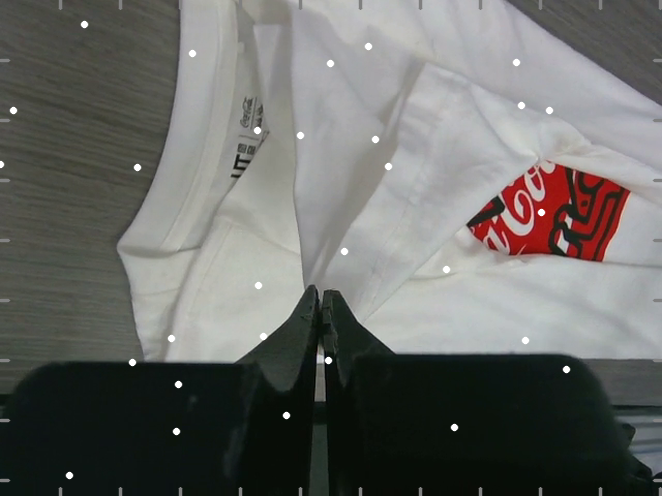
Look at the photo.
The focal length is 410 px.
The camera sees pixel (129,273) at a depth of 8.9 inches.
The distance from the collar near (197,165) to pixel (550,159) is 11.0 inches.
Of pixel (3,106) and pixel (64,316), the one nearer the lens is pixel (3,106).
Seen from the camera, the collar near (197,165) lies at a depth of 9.0 inches.
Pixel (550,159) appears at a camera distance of 13.1 inches.
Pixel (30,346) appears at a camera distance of 8.7 inches.
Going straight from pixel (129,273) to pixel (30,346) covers 2.6 inches.
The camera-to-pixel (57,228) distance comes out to 8.2 inches.
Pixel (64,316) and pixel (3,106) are 4.3 inches apart.
